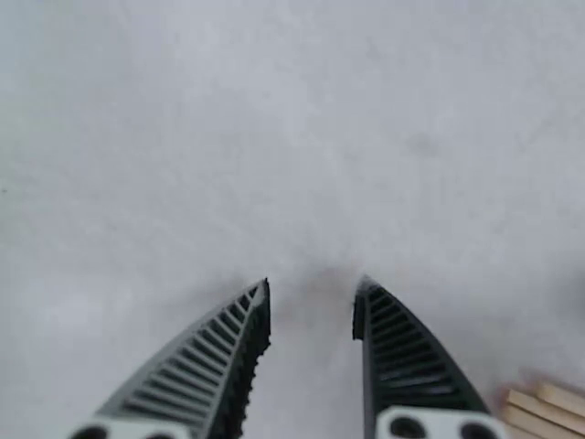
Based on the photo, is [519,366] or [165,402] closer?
[165,402]

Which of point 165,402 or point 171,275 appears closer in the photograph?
point 165,402

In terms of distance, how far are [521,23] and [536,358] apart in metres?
0.088

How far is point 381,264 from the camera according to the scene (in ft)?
0.361

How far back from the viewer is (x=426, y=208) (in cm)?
10.7

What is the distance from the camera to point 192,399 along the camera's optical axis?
79 millimetres

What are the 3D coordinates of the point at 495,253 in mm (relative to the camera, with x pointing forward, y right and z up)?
(109, 56, -10)

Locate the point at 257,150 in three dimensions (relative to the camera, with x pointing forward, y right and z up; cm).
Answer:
(10.4, -0.6, 1.6)

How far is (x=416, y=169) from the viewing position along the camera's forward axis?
0.105 metres

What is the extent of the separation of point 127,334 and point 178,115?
6.1 centimetres

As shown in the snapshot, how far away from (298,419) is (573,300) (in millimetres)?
83

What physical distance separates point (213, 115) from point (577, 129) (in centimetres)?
8.9

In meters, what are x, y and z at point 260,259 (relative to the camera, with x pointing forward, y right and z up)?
(0.110, -0.006, -0.012)

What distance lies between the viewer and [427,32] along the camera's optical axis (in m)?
0.097

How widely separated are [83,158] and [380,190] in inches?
2.96

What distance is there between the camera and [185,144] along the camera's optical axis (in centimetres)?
10.3

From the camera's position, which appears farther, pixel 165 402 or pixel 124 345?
pixel 124 345

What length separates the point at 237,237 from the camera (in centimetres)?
10.9

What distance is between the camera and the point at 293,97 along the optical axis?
10.1 centimetres

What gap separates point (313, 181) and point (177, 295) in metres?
0.048

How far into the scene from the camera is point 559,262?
0.110 meters
